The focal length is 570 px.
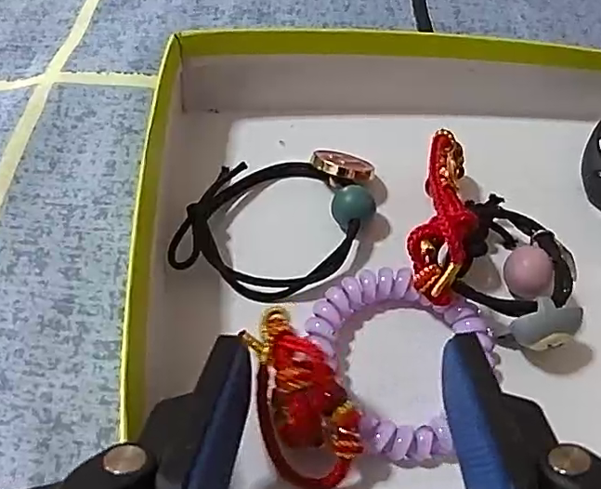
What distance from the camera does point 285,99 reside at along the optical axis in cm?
20.1

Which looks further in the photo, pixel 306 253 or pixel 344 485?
pixel 306 253

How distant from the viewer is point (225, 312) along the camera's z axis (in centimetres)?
15.5

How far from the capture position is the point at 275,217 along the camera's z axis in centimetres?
17.6

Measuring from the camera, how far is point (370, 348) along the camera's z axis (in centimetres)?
15.2

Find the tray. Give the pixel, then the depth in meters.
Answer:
(153,215), 0.147 meters

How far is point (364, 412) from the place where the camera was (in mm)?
141

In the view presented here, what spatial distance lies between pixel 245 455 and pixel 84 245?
0.079m

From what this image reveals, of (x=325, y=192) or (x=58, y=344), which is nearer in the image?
(x=58, y=344)

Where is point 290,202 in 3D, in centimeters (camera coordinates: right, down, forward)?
(-0.3, -1.3, 17.9)

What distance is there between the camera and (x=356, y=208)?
0.547 feet

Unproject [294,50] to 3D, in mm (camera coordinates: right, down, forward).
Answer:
(-2, -66, 187)

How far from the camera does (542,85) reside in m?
0.203

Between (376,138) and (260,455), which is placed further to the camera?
(376,138)

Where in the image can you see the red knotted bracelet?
(304, 415)

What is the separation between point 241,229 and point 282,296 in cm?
2.7

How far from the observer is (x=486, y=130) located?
0.676 ft

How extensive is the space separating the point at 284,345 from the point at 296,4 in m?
0.175

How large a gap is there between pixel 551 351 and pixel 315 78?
120 mm
